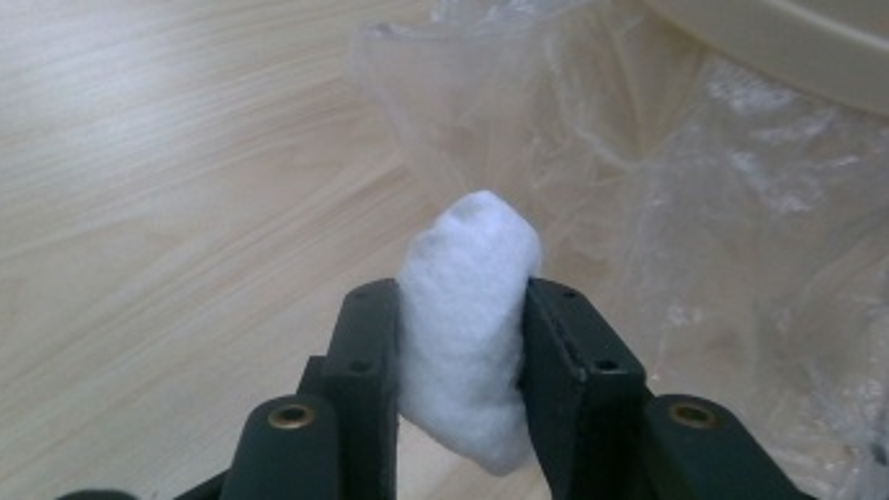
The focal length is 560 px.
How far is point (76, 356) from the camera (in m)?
0.182
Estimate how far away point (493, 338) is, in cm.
10.1
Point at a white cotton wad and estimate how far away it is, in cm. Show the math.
Pixel: (472, 256)
Endpoints: (459, 453), (472, 195)
Span in pixels = sqrt((472 - 459)^2 + (453 - 195)^2) = 258 px
True span: about 5.2 cm
Distance from the camera = focal length * true span / span in pixels = 560 * 5.2 / 258 = 11.3 cm
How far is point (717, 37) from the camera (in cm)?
13.1
